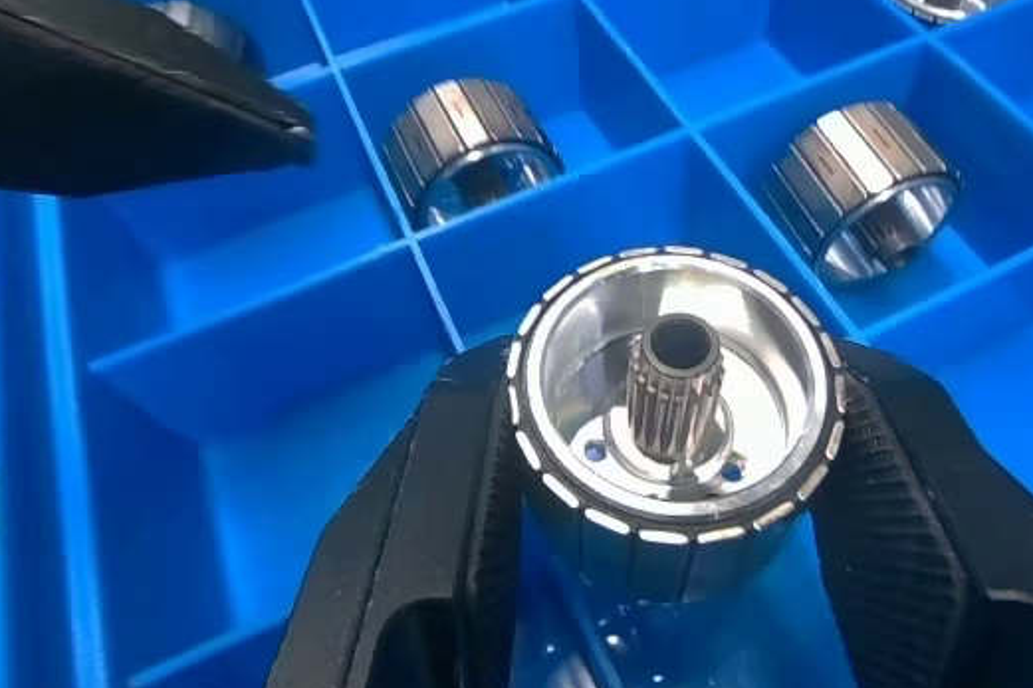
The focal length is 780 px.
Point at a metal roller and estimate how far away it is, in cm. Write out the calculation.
Pixel: (673, 411)
Opposite edges: (666, 248), (688, 598)
Size in pixels = sqrt((688 - 666)^2 + (598 - 248)^2) = 351 px
Physical size: about 3.9 cm
Depth = focal length * physical size / size in pixels = 780 * 3.9 / 351 = 8.7 cm
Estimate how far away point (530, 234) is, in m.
0.138
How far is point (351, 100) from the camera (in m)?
0.154
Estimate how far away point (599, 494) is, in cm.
7.6
